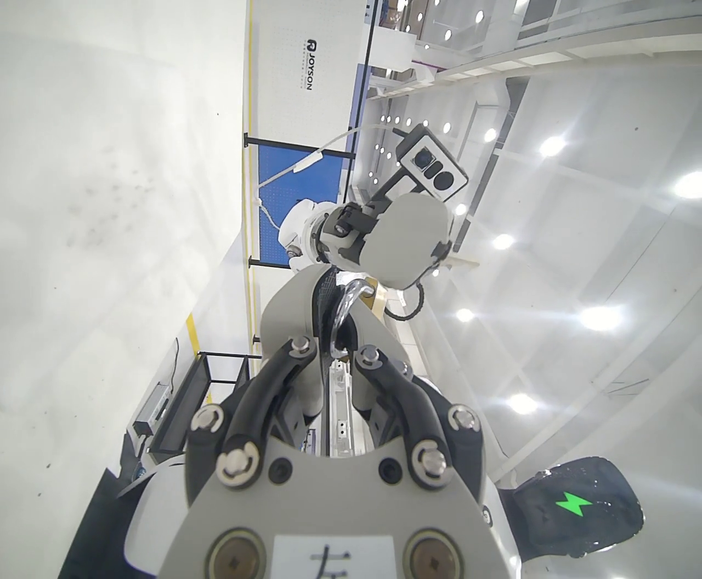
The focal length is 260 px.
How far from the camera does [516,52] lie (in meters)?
6.520

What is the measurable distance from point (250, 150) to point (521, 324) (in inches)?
299.09

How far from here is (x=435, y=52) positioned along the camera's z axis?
29.212ft

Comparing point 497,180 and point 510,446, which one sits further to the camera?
point 497,180

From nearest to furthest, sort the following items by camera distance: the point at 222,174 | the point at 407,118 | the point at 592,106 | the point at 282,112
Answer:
the point at 222,174 < the point at 282,112 < the point at 592,106 < the point at 407,118

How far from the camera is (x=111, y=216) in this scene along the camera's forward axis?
217mm

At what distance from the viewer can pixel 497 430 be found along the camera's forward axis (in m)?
7.071

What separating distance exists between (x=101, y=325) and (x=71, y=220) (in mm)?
97

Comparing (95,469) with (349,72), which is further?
(349,72)

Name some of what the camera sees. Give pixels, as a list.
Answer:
- silver shackle (346,308)

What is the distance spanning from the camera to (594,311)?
19.632 ft

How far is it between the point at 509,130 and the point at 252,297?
969.0 cm

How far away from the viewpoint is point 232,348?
353.0cm

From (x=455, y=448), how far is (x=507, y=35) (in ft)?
38.952

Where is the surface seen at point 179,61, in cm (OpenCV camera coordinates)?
(-18.4, -26.2, 27.8)

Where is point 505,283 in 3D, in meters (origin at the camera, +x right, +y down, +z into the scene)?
(4.754, -0.191, 7.459)

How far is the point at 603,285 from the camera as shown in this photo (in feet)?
18.918

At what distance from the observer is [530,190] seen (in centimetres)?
752.0
